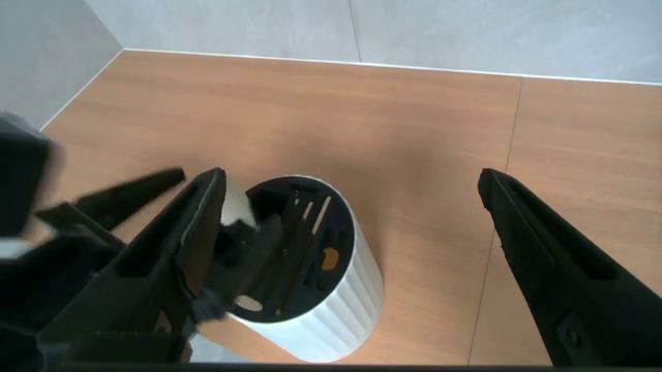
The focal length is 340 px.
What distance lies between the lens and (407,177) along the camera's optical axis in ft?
1.93

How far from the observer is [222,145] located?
743 millimetres

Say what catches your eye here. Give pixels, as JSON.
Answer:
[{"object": "white ribbed cylindrical utensil holder", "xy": [323, 303]}]

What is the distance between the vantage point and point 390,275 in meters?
0.50

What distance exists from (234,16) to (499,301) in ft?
2.52

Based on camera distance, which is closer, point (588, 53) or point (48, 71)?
point (588, 53)

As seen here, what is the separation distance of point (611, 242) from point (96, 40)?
1.26 m

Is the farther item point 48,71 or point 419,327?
point 48,71

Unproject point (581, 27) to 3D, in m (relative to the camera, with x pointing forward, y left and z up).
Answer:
(0.525, -0.397, 0.246)

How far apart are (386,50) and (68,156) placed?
82.5 centimetres

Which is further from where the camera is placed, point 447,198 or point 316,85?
point 316,85

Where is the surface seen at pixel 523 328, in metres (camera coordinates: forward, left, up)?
(0.425, -0.248, -0.183)

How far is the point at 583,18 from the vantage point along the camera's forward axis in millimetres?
514

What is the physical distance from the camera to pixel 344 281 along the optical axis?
0.997 feet

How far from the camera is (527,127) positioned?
23.44 inches

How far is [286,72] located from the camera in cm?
81.6

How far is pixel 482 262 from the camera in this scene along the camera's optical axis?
0.48 meters

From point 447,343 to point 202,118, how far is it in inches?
27.43
